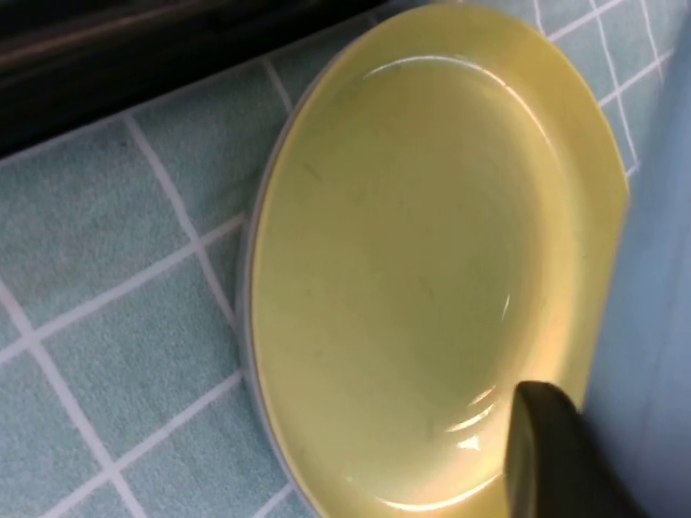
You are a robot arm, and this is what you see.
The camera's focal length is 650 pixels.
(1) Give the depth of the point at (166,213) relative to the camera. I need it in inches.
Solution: It's 8.3 in away.
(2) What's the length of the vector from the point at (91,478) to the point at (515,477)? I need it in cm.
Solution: approx 13.3 cm
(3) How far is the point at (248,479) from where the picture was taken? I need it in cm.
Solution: 22.5 cm, roughly.
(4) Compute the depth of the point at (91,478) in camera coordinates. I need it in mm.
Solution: I'd estimate 191 mm.
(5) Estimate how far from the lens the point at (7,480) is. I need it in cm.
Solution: 17.7 cm or so.
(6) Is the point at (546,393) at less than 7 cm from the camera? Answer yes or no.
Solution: no
